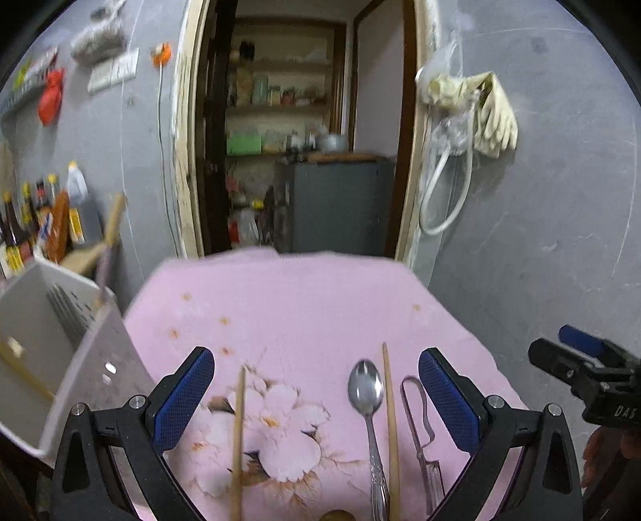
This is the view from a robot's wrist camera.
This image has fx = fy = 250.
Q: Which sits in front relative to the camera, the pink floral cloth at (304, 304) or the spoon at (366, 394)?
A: spoon
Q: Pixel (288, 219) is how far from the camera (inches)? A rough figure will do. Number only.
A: 44
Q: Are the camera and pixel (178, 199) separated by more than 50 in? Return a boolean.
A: False
